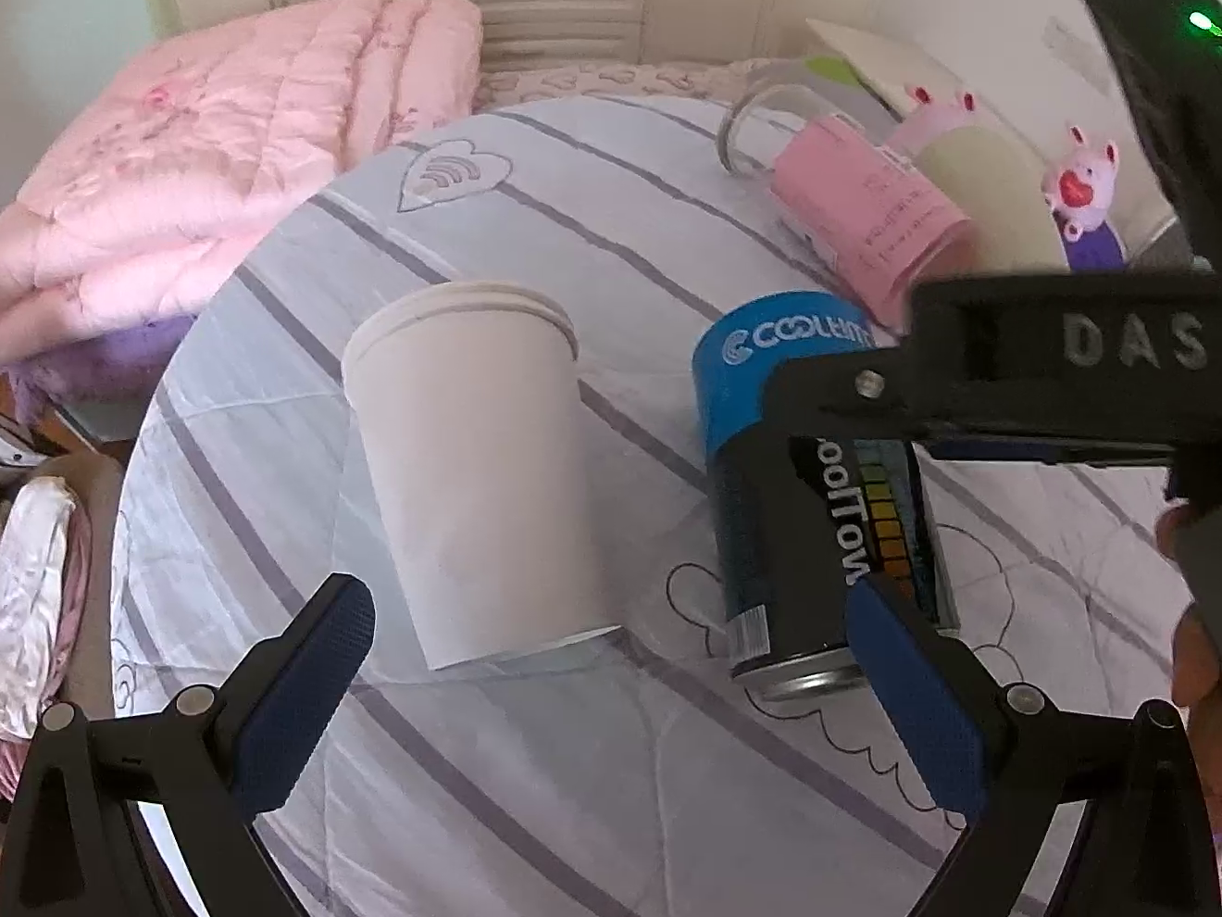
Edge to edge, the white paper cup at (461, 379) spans 54 mm.
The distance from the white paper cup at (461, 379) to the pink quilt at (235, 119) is 842 mm.
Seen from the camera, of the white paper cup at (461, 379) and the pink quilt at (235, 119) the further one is the pink quilt.
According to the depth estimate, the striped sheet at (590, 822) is 128 mm from the camera.
